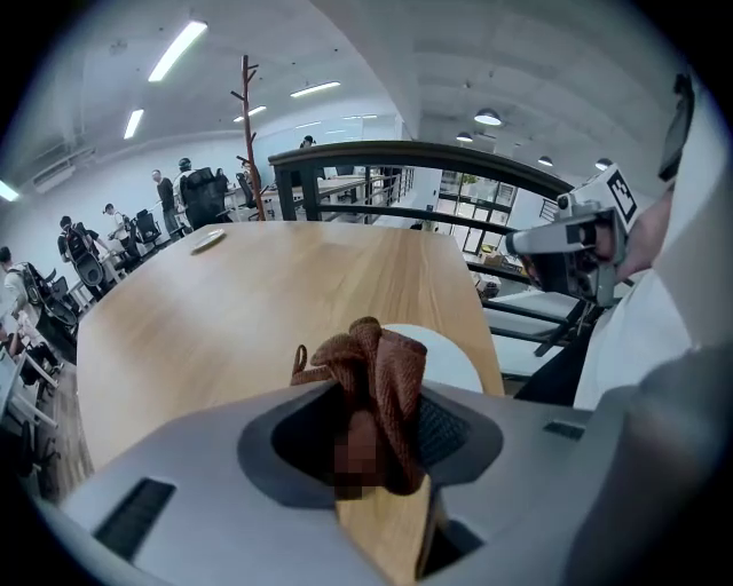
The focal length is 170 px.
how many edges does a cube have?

12 edges

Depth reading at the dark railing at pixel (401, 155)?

About 44.2 centimetres

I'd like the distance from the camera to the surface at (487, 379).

About 15.7 centimetres

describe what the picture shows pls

A gripper holds a brown cloth over a wooden table with a white plate-like disc on it, in a busy open office with people at the left and another handheld gripper at the right.

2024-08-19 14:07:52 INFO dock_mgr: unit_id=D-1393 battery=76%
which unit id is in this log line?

D-1393

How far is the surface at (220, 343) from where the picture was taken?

About 19.2 centimetres

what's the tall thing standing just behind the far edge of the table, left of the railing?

A wooden coat rack

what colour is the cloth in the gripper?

Brown

